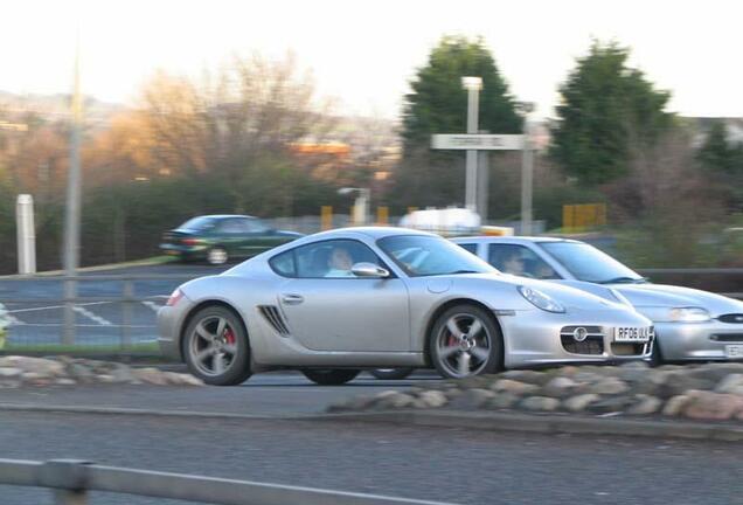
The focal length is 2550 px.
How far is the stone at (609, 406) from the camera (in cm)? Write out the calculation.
Endpoints: (587, 408), (632, 402)
Actual size ≈ 27.3 cm
Apparent size = √((632 − 587)² + (408 − 402)²) = 45 px
Depth = focal length × actual size / apparent size = 2550 × 27.3 / 45 = 1547.0 cm
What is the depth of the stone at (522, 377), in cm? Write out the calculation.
Endpoints: (499, 375), (550, 378)
Actual size ≈ 33.0 cm
Apparent size = √((550 − 499)² + (378 − 375)²) = 51 px
Depth = focal length × actual size / apparent size = 2550 × 33.0 / 51 = 1650.0 cm
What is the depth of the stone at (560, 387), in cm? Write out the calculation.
Endpoints: (543, 387), (577, 387)
Actual size ≈ 21.7 cm
Apparent size = 577 − 543 = 34 px
Depth = focal length × actual size / apparent size = 2550 × 21.7 / 34 = 1627.5 cm
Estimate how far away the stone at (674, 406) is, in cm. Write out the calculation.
Endpoints: (683, 394), (666, 416)
Actual size ≈ 16.0 cm
Apparent size = √((683 − 666)² + (416 − 394)²) = 28 px
Depth = focal length × actual size / apparent size = 2550 × 16.0 / 28 = 1457.1 cm
